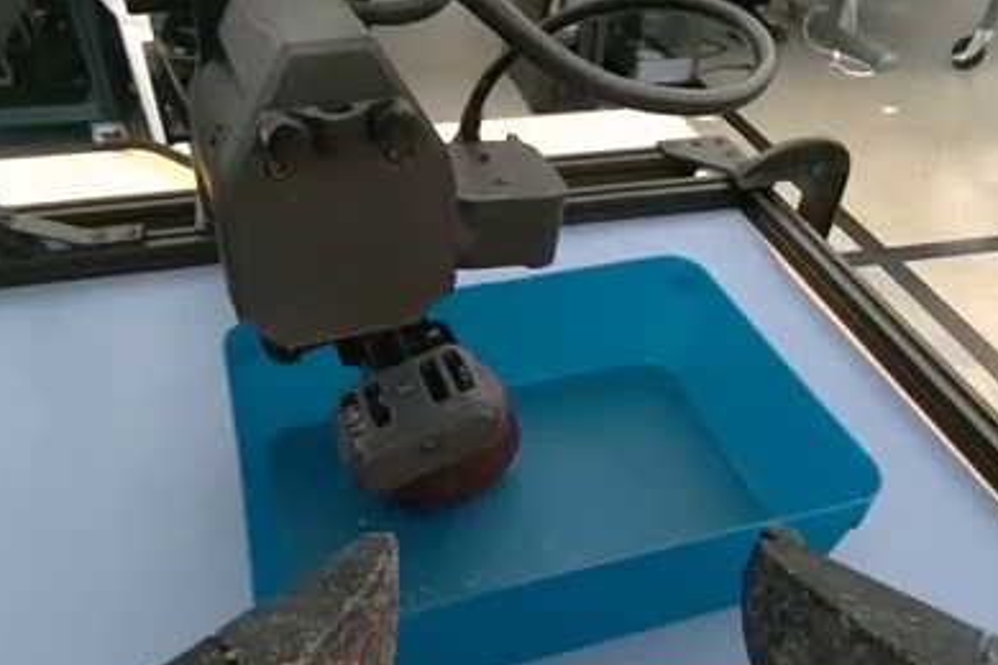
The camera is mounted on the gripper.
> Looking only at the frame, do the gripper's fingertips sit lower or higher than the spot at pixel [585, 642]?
Higher
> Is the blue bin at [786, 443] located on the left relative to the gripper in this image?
No
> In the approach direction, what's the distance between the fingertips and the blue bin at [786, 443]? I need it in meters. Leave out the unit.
0.26
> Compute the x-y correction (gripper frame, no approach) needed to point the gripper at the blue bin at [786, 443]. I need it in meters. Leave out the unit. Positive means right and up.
0.13, -0.09
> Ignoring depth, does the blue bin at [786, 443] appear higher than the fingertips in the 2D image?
Yes
